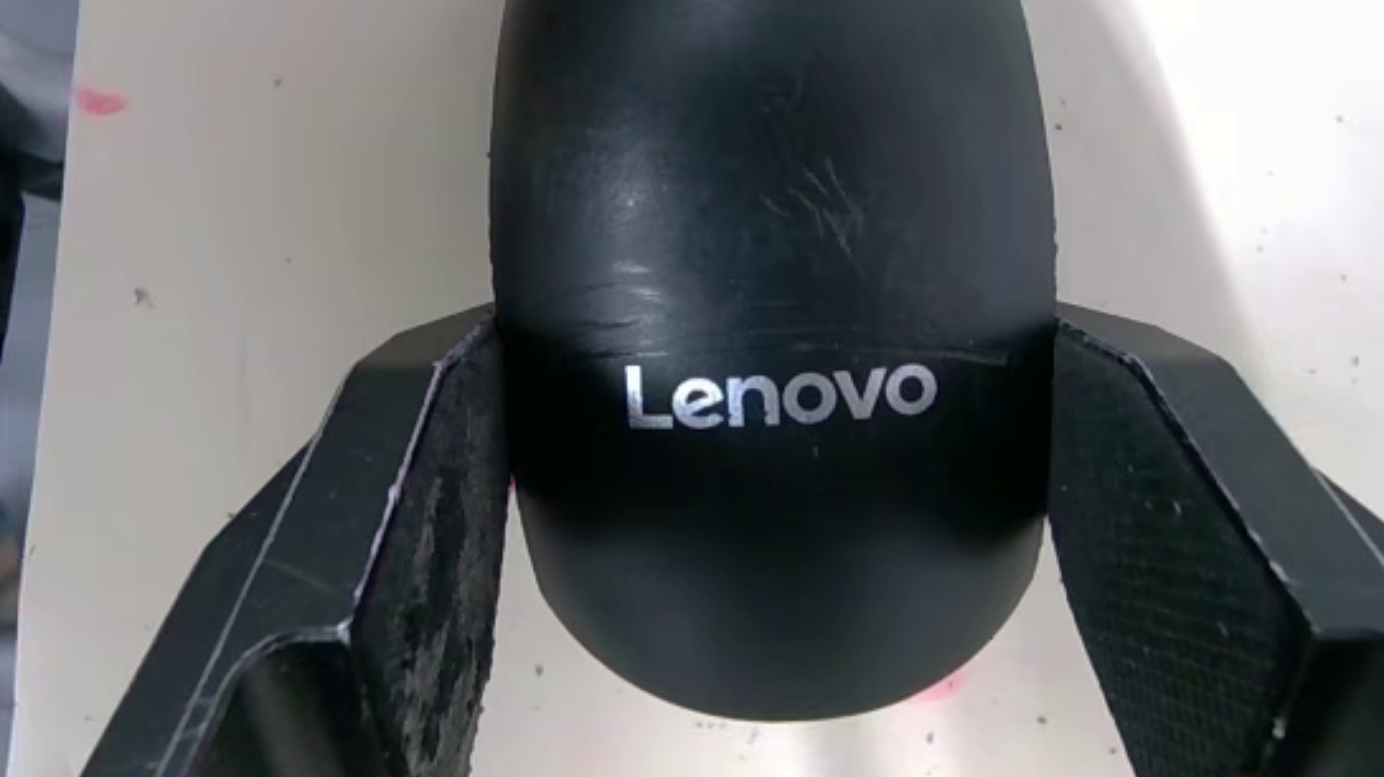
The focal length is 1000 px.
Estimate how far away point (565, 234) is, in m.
0.089
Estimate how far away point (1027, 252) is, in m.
0.089
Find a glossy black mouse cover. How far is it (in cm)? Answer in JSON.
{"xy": [773, 179], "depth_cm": 8.5}
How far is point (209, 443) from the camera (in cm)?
14.3
